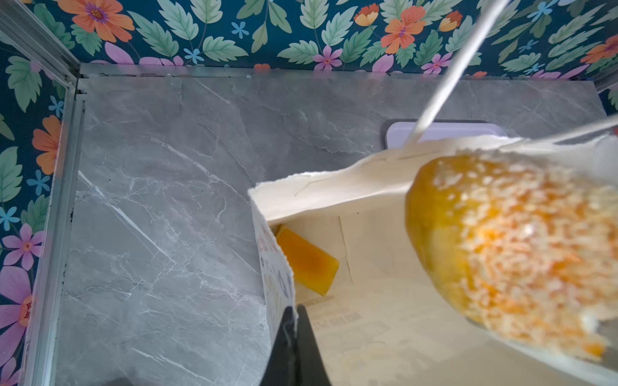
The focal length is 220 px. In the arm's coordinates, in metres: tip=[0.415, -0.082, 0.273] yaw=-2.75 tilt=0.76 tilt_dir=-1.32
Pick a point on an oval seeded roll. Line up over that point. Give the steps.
Oval seeded roll: pixel (518, 250)
Where the gripper would land: (272, 280)
Offset right in the image ≈ 0.053 m
Offset up in the image ≈ 0.024 m
Image right, in the arm's axes = (cos(yaw), sin(yaw)) = (cos(-2.75), sin(-2.75)) = (-0.924, -0.382)
Image up, in the arm's axes = (-sin(yaw), cos(yaw)) = (0.382, -0.924)
Move = offset right * image right + offset up * image up = 0.053 * (-0.924, -0.382) + 0.024 * (0.382, -0.924) = (-0.040, -0.042) m
Target = tip + move = (0.415, -0.082) + (-0.040, -0.042) = (0.375, -0.124) m
Distance to move = sqrt((-0.040)^2 + (-0.042)^2) = 0.058 m
Already lined up (within 0.02 m)? 0.058 >= 0.02, so no
